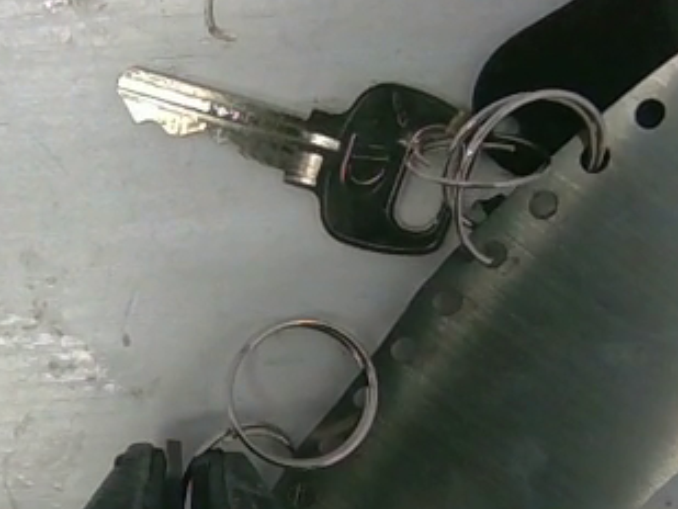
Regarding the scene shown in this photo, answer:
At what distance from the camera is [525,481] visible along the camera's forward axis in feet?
0.51

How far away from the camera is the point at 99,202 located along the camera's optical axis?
0.473ft

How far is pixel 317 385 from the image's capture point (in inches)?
6.01

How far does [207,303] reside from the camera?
0.489 feet

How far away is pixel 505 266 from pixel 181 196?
0.05m

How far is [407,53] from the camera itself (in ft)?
0.47

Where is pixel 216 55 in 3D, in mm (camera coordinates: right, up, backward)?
(-18, 29, -141)

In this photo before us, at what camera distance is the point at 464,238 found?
0.484ft

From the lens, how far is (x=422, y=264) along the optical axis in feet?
0.49

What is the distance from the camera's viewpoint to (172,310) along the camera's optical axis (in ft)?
0.49

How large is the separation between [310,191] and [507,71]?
3.3cm

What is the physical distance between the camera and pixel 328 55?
143mm

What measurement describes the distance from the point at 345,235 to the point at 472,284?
0.80 inches

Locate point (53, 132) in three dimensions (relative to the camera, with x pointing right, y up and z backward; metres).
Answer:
(-0.043, 0.018, -0.142)

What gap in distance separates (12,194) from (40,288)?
0.60 inches

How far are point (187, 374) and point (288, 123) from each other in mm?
42

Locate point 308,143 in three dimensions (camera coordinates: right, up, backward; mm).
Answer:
(-5, 16, -144)

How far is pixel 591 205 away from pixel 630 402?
32mm
